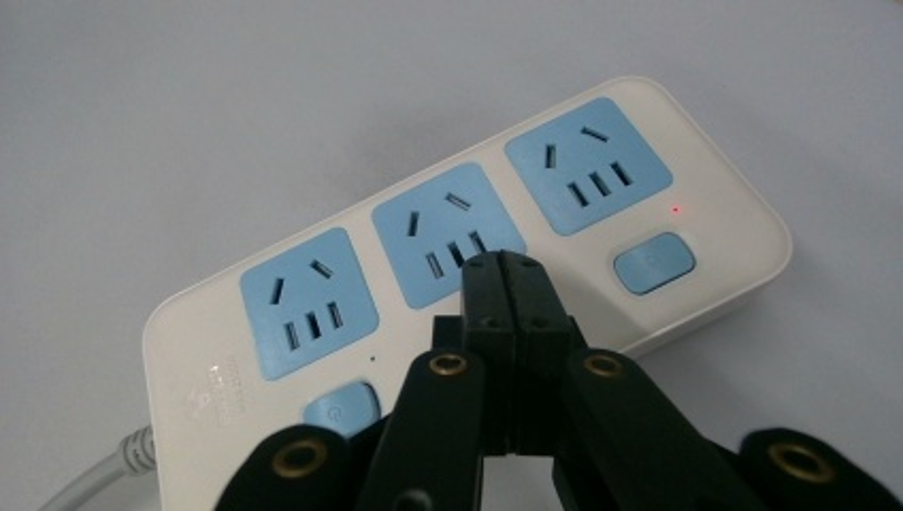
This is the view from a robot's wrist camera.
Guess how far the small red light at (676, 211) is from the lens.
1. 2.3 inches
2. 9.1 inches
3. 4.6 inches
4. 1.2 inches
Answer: 3
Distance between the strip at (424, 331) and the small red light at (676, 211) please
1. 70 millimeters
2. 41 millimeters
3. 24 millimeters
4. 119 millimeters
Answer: 1
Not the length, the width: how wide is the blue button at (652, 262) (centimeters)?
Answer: 1.1 centimeters
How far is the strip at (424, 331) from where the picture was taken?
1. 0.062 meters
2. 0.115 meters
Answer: 2
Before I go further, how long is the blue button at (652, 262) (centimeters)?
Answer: 1.8 centimeters
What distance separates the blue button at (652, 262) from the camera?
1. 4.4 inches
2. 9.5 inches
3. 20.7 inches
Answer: 1
